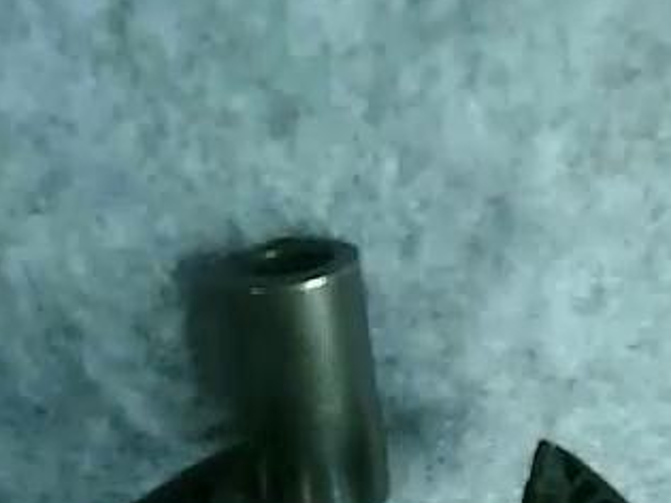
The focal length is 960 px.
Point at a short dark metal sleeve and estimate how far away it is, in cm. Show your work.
Position in the image: (309, 395)
Opposite edges: (241, 392), (374, 375)
Size in the image = √((374 - 241)² + (392 - 375)²) = 134 px
Actual size ≈ 1.6 cm
Distance from the camera = focal length × actual size / size in the image = 960 × 1.6 / 134 = 11.5 cm
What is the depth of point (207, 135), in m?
0.118
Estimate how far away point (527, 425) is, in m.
0.138
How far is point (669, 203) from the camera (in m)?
0.129
